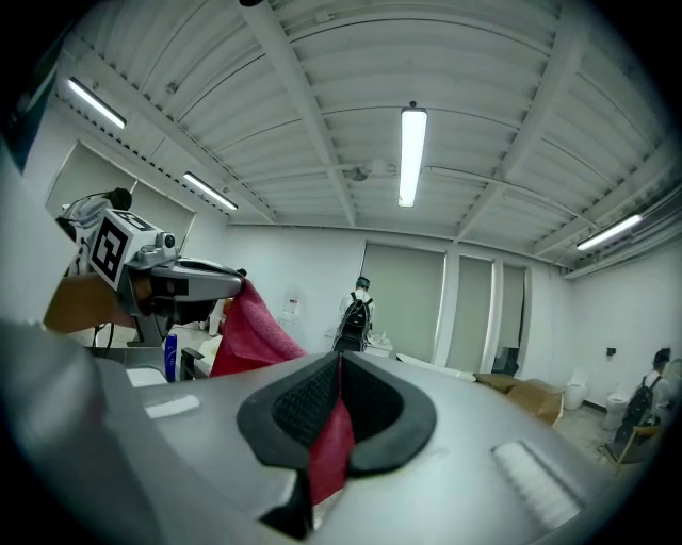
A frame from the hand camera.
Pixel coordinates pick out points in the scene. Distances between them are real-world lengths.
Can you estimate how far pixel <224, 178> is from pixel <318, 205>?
1.62 m.

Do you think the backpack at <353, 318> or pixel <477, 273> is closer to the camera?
The backpack at <353, 318>.

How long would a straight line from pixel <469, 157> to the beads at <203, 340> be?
No beads in this image.

